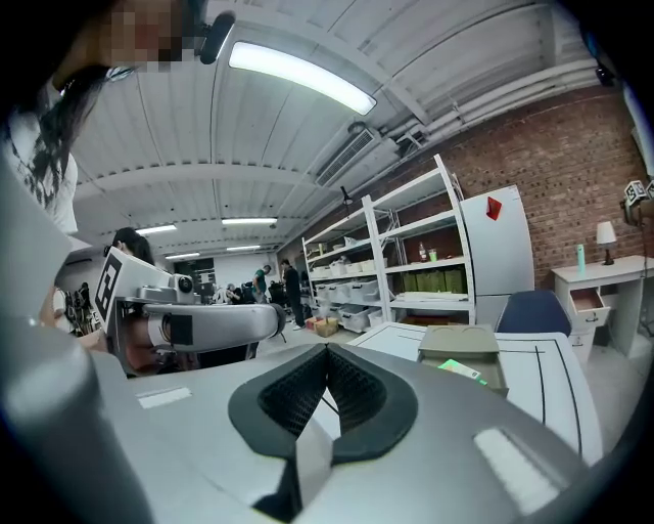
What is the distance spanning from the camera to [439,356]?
36.7 centimetres

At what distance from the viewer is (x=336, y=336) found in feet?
8.23

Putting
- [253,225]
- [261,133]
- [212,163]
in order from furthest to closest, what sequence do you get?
[253,225], [212,163], [261,133]

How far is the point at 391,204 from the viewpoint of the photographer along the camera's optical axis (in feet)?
6.24

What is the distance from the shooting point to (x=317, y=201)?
3.66m

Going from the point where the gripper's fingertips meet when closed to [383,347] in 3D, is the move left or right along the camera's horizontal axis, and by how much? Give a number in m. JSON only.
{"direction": "right", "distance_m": 0.237}

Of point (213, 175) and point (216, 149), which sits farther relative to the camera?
point (213, 175)

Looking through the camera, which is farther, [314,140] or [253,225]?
[253,225]

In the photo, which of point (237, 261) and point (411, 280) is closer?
point (411, 280)

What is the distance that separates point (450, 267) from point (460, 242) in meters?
0.39

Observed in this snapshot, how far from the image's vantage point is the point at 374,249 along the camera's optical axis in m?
1.86

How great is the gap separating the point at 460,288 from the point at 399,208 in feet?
4.63

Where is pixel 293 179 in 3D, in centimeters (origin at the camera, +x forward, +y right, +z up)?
(237.1, -54.2, 143.4)

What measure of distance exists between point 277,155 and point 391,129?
164.8 centimetres

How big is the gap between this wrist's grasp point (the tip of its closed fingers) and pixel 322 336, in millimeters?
2750

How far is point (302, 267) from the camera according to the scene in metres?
4.53

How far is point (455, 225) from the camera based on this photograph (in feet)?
5.07

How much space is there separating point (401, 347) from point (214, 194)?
135.32 inches

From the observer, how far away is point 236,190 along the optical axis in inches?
98.17

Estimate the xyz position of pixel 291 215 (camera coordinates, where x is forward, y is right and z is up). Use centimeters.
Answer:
(422.6, -97.8, 141.2)

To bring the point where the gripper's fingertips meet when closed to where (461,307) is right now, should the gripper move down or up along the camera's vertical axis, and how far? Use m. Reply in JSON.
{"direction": "down", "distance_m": 0.334}

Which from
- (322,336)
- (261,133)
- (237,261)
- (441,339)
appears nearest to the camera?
(441,339)

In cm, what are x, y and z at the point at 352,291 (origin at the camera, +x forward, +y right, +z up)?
(215.8, 37.0, -37.3)

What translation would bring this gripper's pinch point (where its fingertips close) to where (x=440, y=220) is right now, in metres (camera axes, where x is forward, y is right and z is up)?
(1.138, 1.104, 0.477)

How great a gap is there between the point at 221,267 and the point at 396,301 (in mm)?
5794

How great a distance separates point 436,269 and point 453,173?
4.068 ft

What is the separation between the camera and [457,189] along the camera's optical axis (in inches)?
54.07
